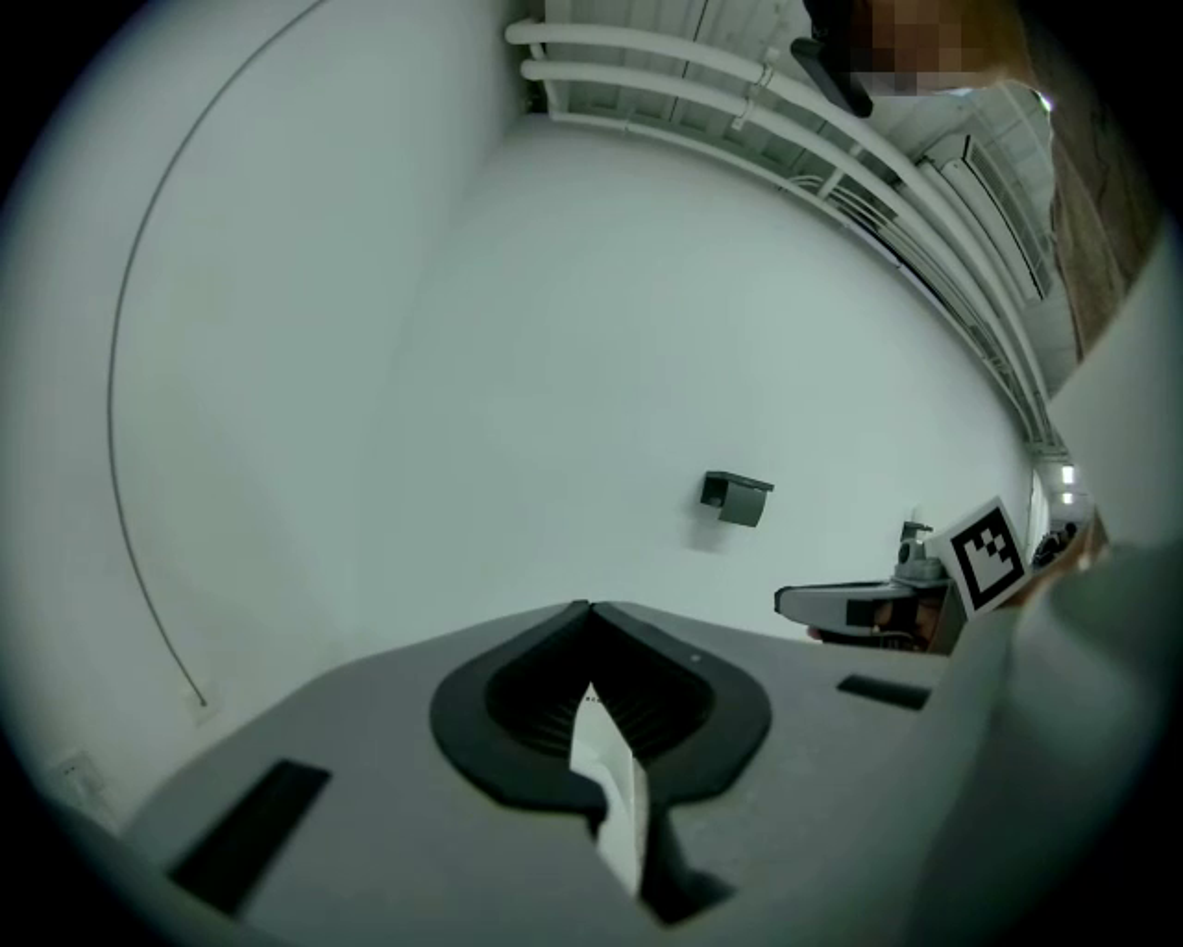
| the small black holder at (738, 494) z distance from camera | 29 inches |
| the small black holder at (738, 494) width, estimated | 7 inches |
